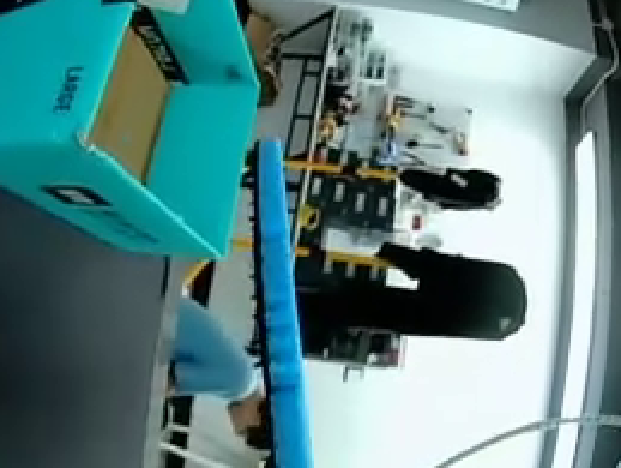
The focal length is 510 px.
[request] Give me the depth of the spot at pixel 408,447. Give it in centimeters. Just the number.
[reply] 289.7
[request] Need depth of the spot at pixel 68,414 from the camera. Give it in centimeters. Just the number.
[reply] 56.6
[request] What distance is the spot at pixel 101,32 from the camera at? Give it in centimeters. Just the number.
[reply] 33.1
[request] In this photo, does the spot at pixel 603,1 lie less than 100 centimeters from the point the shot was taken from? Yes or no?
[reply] no
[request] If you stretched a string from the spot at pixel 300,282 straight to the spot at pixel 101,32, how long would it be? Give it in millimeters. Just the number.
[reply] 2488
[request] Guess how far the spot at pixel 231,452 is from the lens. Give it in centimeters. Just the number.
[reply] 292.0
